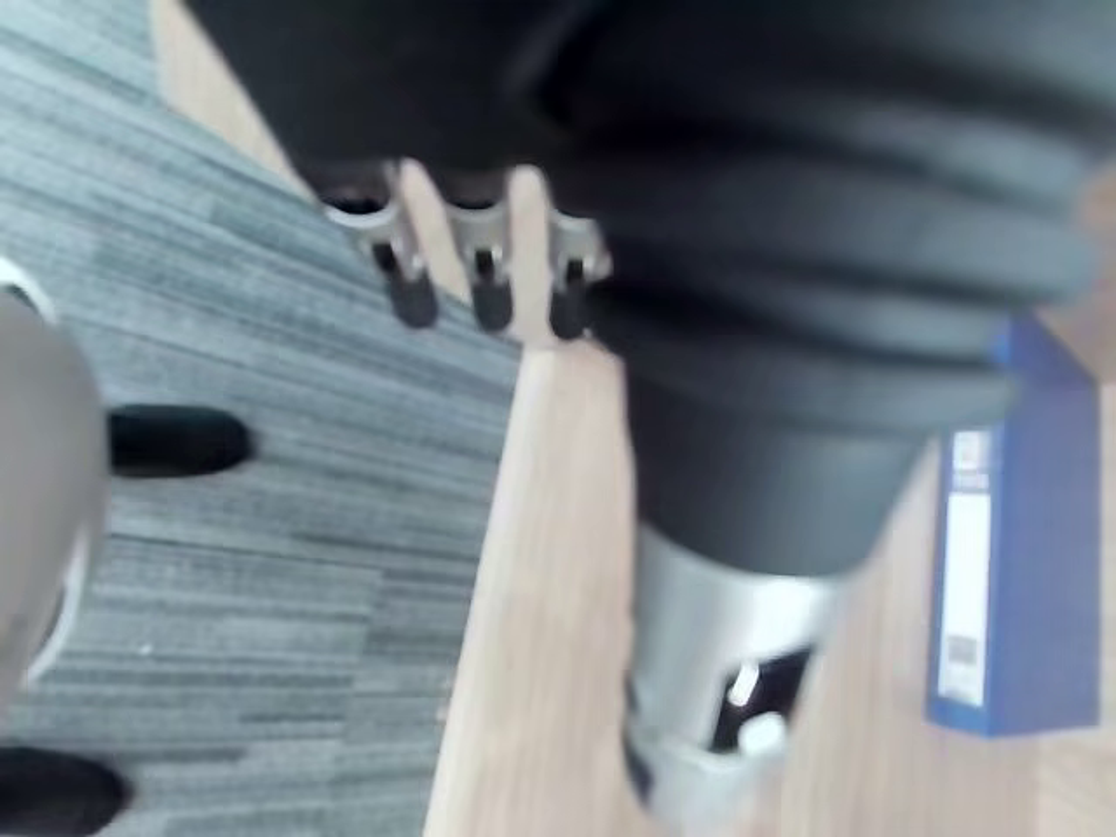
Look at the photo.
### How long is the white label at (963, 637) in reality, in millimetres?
131 mm

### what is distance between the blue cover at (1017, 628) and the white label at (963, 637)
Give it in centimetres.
3.9 cm

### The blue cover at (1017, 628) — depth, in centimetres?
34.3 cm

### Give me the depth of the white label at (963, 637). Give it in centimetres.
33.9 cm

